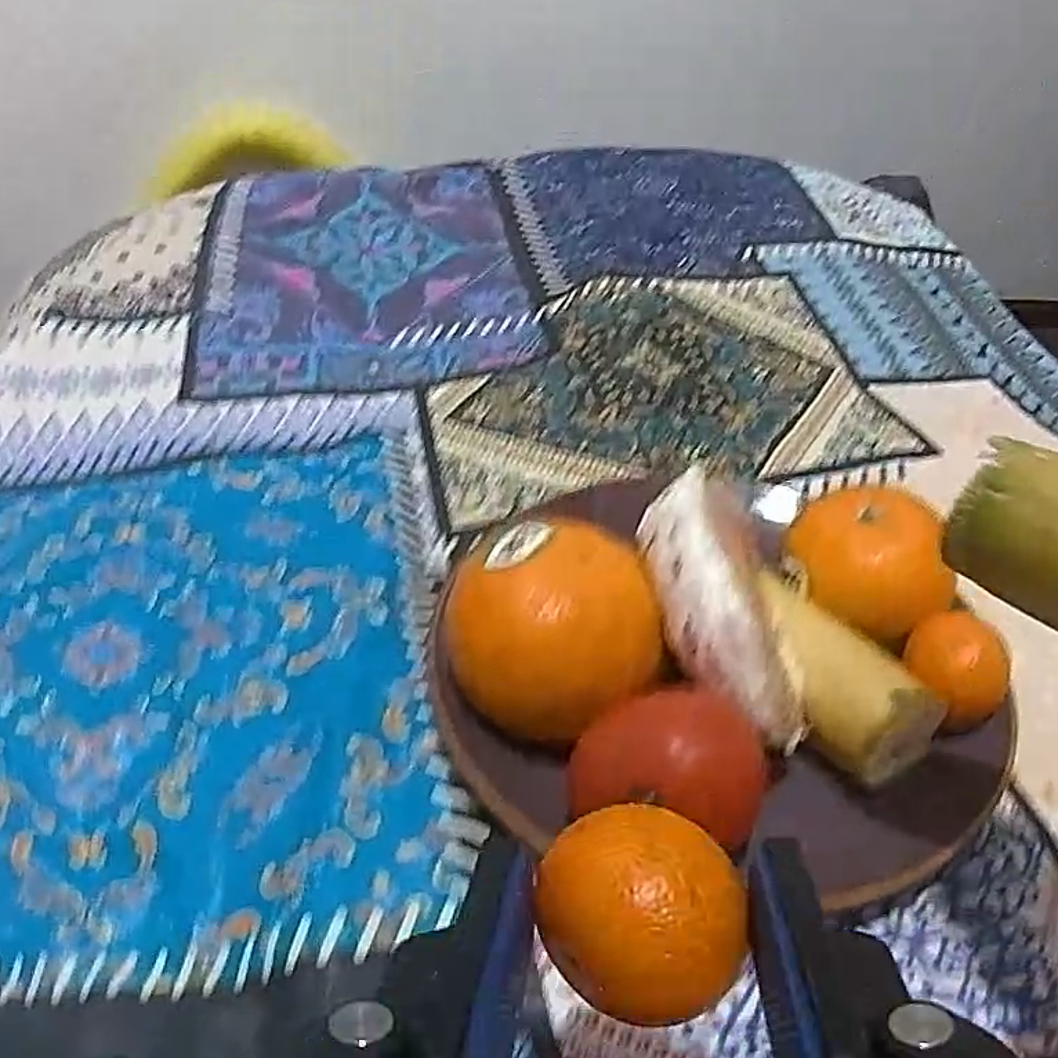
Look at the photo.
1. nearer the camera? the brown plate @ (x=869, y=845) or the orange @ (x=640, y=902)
the orange
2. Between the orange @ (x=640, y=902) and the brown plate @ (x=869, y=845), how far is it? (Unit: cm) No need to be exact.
about 14 cm
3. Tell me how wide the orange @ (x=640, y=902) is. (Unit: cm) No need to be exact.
about 3 cm
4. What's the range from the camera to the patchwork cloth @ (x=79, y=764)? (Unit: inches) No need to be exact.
about 9 in
